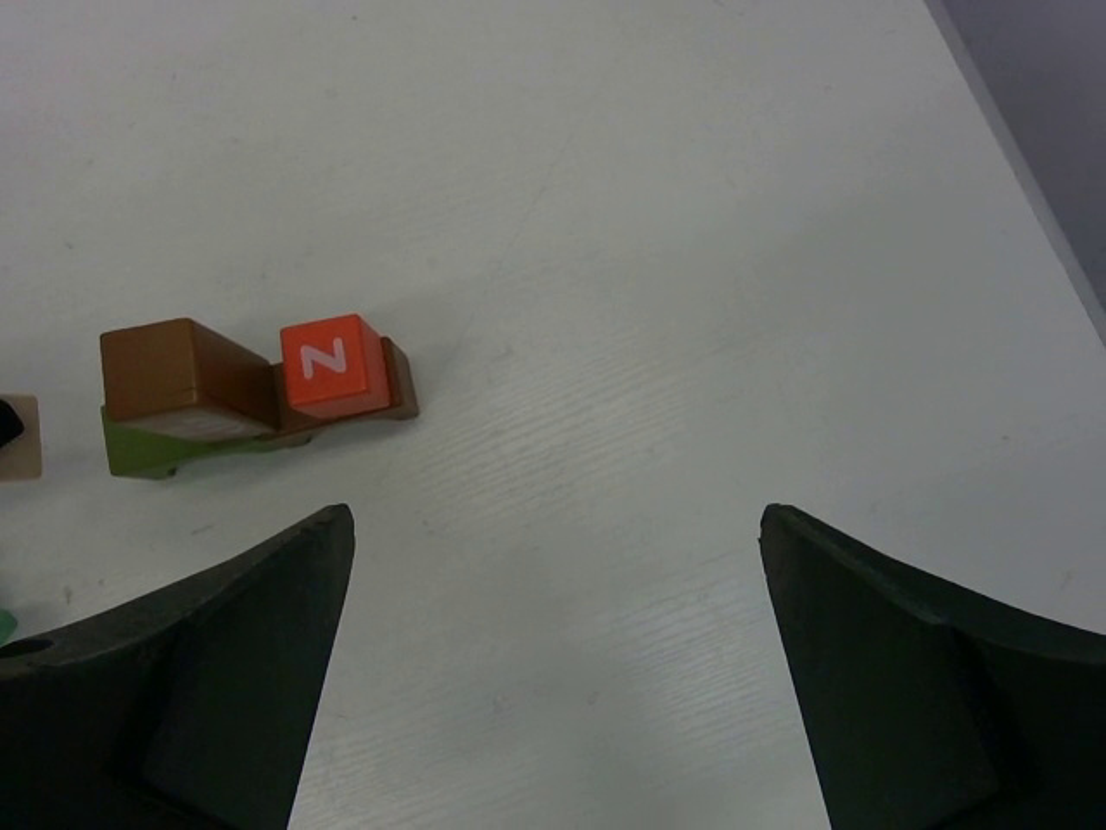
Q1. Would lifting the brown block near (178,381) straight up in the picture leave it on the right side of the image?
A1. no

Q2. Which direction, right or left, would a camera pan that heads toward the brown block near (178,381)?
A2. left

